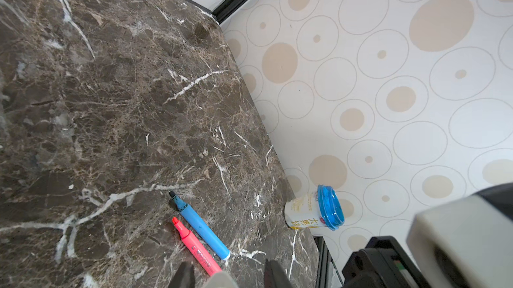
is the blue lid at (330, 207) more right than the gripper fingers
Answer yes or no.
yes

if the hand moves 20 inches straight ahead, does it still fall short of the blue lid at (330, 207)
Answer yes or no.
no

